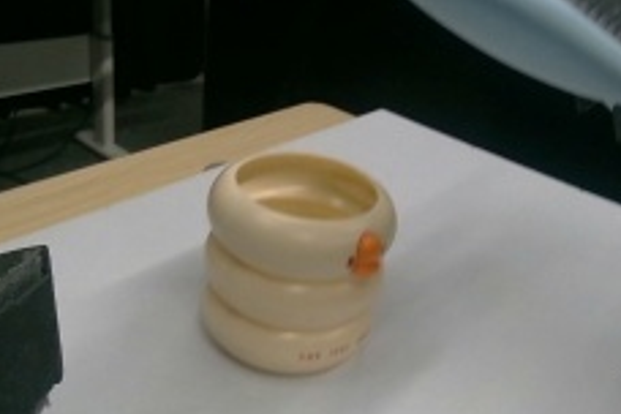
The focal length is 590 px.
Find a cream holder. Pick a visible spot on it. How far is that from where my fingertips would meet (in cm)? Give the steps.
Where the fingertips would meet: at (348, 262), depth: about 11.2 cm
Cream holder: at (303, 221), depth: about 28.1 cm
Forward = object depth - fingertip depth = 28.1 - 11.2 = 16.9 cm
Right of the fingertips: about -0.5 cm
Down from the fingertips: about -0.9 cm
Total distance = sqrt(forward^2 + right^2 + down^2) = sqrt(16.9^2 + (-0.5)^2 + (-0.9)^2) = 16.9 cm
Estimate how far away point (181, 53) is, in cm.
246.9
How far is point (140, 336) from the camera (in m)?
0.338
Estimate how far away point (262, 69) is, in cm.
166.5
